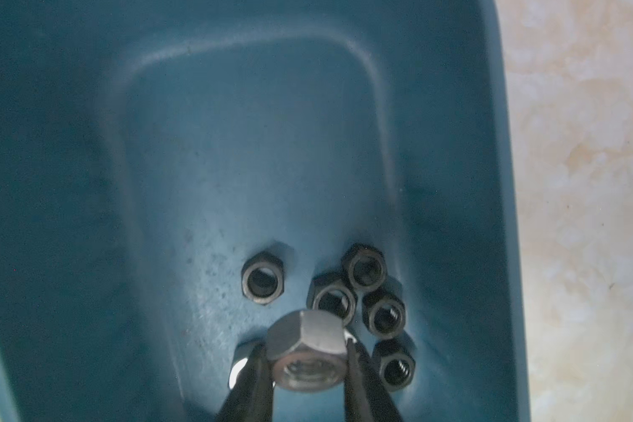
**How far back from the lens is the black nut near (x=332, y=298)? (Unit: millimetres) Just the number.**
151

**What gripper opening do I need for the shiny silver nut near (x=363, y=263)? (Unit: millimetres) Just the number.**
22

